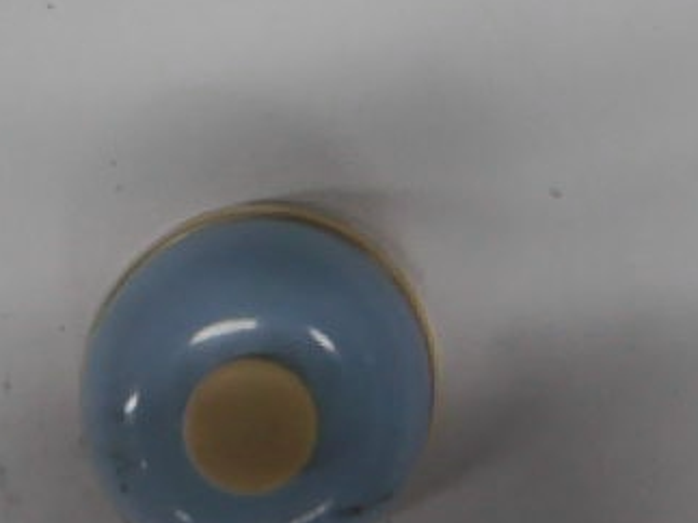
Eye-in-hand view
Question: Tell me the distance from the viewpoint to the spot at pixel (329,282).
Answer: 6.5 in.

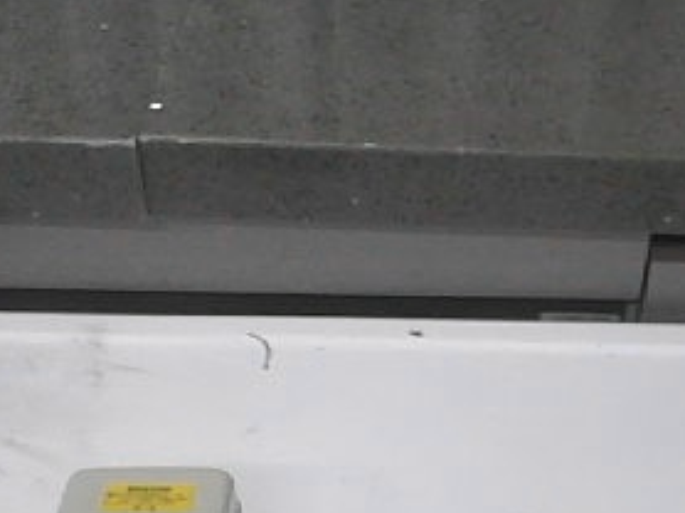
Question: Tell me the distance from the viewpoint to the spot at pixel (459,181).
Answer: 20.2 in.

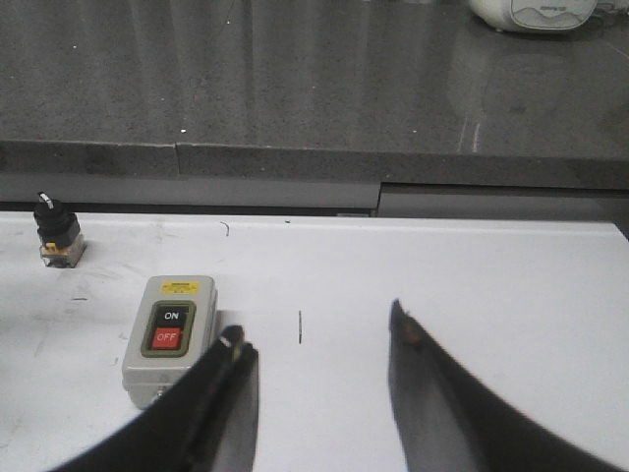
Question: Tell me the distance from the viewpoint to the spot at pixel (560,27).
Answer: 32.1 in.

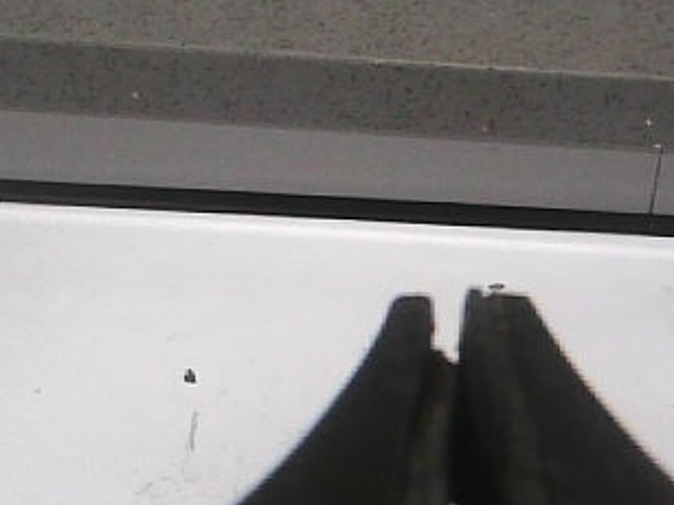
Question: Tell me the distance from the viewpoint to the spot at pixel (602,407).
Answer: 3.7 in.

